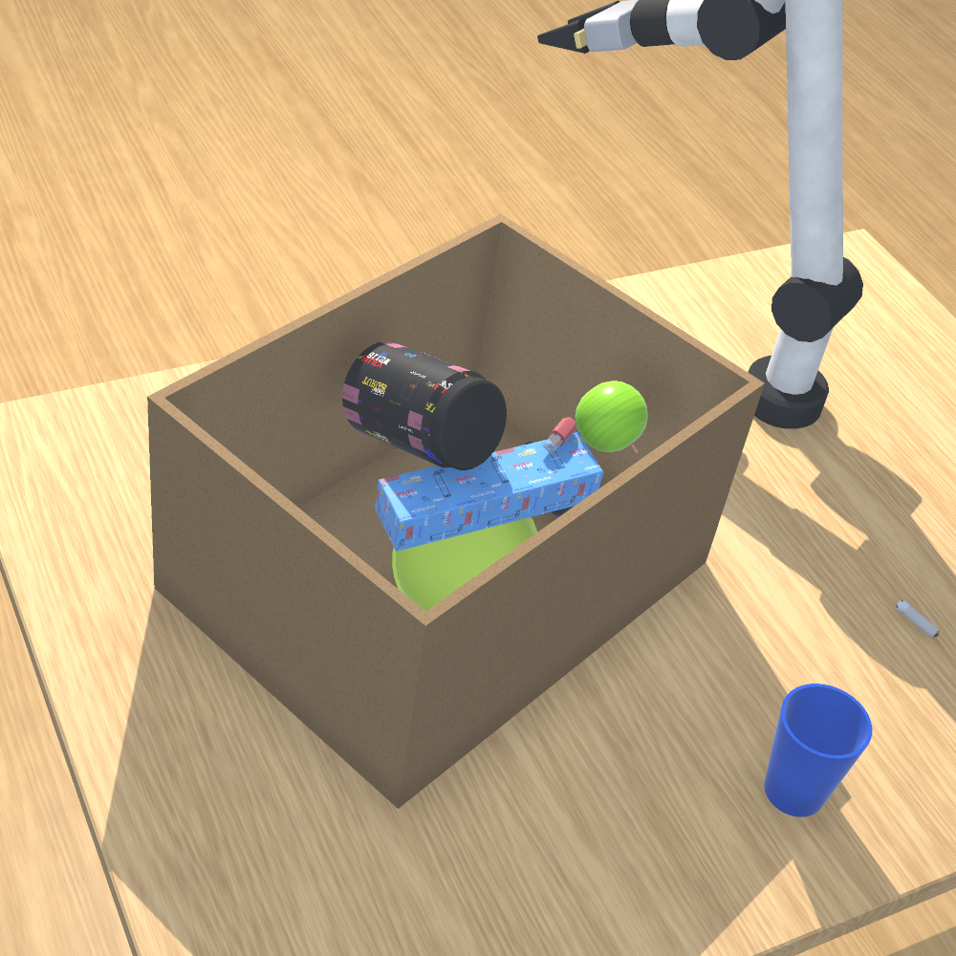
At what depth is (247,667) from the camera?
127.7 centimetres

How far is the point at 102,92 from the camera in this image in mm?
3352

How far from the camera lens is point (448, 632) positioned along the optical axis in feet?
3.565

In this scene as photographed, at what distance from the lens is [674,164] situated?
3.421m

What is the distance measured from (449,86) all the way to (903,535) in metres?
2.310

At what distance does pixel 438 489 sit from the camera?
1270mm

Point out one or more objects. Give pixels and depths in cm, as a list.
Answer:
- plug (559, 434): 130.9 cm
- box (486, 492): 127.5 cm

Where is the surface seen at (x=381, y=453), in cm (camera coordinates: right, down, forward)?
(-9.1, -2.3, 147.7)

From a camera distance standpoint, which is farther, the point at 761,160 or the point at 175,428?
the point at 761,160

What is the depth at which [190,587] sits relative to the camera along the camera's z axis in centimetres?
128.2

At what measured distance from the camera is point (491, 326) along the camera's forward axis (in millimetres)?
1480

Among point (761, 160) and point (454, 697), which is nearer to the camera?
point (454, 697)

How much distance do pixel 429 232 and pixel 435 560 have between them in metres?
1.856

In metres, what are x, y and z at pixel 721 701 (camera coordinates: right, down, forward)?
(0.207, 0.190, 1.320)

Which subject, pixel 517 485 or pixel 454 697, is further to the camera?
pixel 517 485

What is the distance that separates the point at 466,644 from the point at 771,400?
573 mm

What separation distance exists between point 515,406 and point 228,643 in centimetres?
39.3

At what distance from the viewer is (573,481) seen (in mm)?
1300
